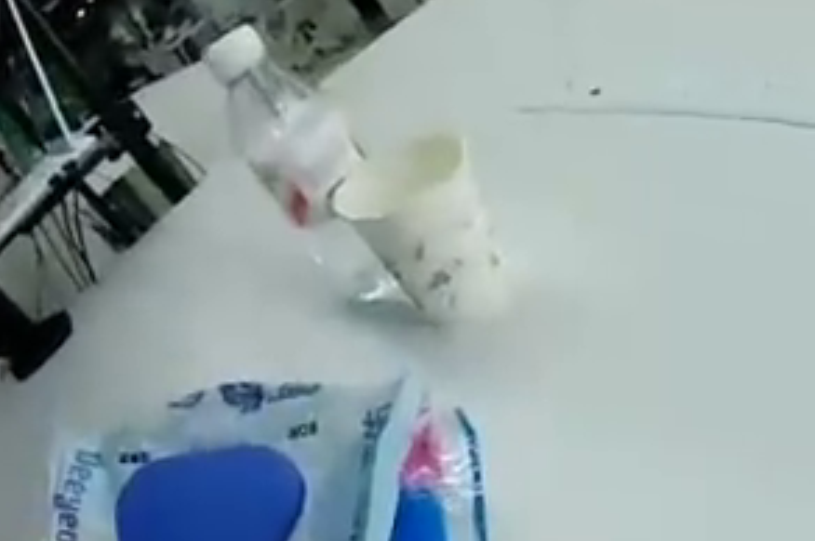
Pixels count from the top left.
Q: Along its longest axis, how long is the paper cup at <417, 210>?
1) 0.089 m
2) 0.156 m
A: 1) 0.089 m
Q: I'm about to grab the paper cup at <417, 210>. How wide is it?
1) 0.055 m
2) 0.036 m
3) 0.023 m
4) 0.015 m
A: 1) 0.055 m
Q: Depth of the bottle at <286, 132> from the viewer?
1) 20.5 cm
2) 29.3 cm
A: 2) 29.3 cm
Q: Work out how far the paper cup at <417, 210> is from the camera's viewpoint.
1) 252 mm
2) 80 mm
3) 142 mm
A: 1) 252 mm
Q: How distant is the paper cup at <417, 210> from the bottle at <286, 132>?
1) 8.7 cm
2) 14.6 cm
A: 1) 8.7 cm
